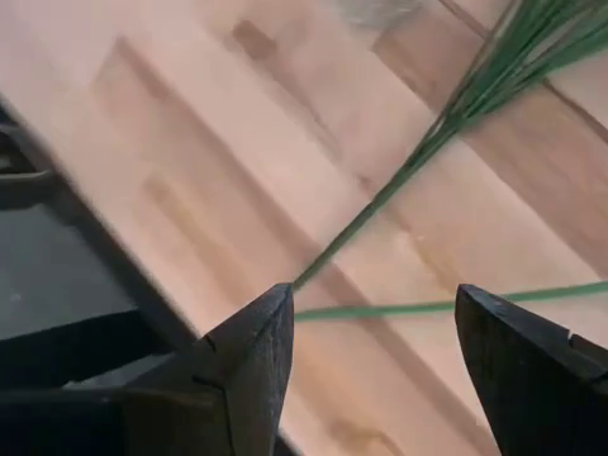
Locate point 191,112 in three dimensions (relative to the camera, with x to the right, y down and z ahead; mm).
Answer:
(-62, -64, 233)

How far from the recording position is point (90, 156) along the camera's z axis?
0.265 metres

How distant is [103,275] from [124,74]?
125 mm

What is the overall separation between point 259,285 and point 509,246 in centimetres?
13.1

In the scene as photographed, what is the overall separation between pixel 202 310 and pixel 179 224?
5.2 centimetres

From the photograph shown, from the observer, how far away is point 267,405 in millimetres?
81

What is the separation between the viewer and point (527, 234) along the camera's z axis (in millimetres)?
173

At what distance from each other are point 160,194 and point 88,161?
58mm

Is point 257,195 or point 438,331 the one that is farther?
point 257,195

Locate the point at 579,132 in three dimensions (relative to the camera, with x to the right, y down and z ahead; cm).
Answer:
(11.6, -4.0, 16.1)

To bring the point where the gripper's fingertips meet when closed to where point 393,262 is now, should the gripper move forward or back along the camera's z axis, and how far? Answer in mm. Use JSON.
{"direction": "forward", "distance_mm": 91}

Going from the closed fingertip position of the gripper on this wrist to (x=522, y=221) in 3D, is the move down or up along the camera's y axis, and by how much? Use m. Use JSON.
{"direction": "up", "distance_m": 0.022}

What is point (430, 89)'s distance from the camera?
18.3 cm

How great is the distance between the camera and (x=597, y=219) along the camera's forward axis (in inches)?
6.38

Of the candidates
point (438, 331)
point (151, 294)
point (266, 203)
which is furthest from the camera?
point (151, 294)

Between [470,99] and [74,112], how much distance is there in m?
0.235

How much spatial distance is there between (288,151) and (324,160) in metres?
0.021

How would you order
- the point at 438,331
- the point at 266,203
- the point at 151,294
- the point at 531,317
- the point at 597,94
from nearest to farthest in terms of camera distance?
the point at 531,317, the point at 597,94, the point at 438,331, the point at 266,203, the point at 151,294

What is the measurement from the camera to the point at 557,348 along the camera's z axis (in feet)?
0.212

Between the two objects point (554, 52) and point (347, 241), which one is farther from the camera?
point (347, 241)

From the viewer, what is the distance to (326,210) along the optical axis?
20.9cm

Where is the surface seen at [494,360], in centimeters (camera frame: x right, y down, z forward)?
(3.9, 2.7, 8.0)

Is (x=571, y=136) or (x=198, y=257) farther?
(x=198, y=257)

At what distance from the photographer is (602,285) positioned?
164 mm

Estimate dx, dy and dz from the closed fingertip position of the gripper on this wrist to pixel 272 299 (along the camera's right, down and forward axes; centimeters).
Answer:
(-2.8, -0.2, -1.4)

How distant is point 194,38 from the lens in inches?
8.95

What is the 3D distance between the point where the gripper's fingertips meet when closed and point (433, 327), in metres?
0.101
